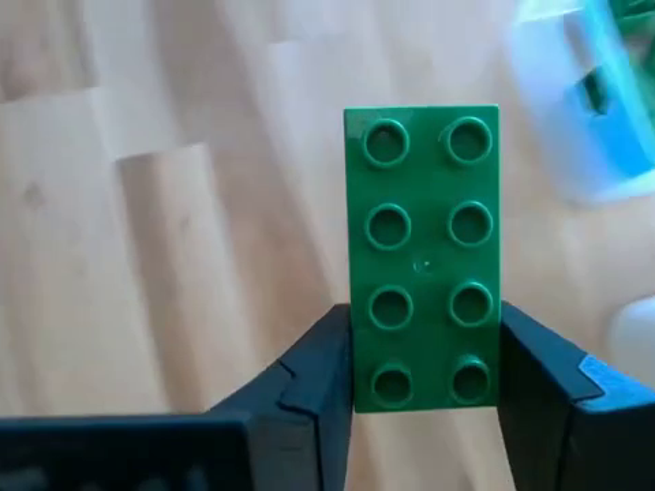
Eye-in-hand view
Is the point at (223, 251) located more distant from the camera compared to the green block at (422, 257)? (yes/no)
=> Yes
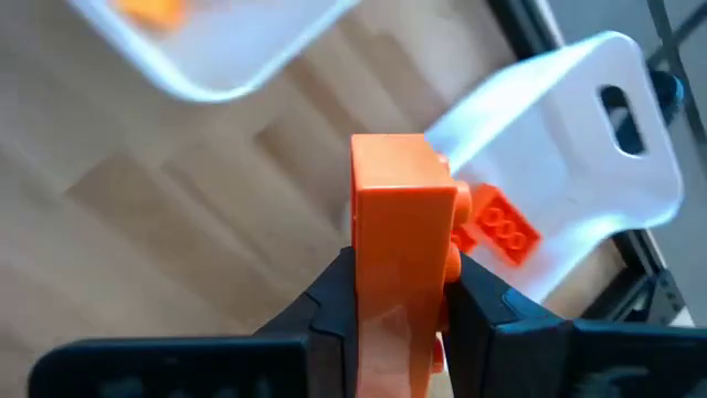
Is the point at (82, 234) located more distant from the camera compared to the red-orange studded plastic brick at (403, 216)? (yes/no)
=> Yes
